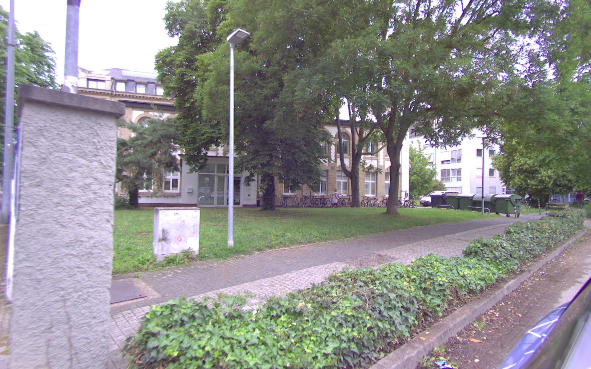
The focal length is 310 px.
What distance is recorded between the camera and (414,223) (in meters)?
12.1

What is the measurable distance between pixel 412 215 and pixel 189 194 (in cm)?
1545

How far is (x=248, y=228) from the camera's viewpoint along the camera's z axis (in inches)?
381

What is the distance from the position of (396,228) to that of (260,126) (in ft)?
20.8

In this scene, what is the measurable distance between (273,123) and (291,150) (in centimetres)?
137

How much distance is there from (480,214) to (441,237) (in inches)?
427

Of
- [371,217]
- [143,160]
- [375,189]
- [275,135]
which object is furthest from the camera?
[375,189]

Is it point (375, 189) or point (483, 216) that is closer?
point (483, 216)

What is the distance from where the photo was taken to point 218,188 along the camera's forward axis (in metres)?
25.1

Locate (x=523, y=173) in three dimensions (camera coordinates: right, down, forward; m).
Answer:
(26.13, -0.84, 34.43)

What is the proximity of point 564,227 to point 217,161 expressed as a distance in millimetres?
19869

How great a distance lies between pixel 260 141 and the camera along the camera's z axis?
46.1ft

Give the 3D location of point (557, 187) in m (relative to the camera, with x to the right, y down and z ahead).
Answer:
(28.04, 0.69, 32.22)

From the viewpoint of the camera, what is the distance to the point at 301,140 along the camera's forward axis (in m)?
13.5

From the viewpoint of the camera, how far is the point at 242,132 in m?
12.3

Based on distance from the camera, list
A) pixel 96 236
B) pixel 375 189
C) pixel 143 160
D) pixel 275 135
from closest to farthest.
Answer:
pixel 96 236 < pixel 275 135 < pixel 143 160 < pixel 375 189

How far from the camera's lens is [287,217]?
14.0 m

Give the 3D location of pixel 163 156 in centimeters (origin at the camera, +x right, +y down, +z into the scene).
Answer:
(-705, -130, 1684)

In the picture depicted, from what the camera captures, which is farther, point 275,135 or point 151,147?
point 151,147

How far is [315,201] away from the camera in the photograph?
84.7 ft

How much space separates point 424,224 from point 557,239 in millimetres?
4562

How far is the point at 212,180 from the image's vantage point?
25009 millimetres
